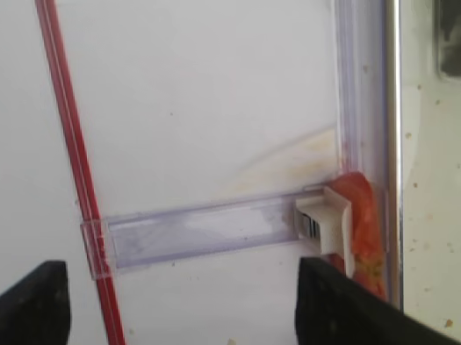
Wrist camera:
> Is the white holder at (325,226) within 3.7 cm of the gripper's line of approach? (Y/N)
N
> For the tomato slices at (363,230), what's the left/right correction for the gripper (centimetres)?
Right: 9.3 cm
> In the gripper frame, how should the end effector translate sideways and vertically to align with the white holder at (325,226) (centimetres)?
Right: 7.7 cm, down: 3.3 cm
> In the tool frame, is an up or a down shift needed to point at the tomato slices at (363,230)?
Down
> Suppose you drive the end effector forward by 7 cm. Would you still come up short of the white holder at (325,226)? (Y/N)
Y
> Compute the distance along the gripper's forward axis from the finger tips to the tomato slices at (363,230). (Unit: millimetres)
95 mm
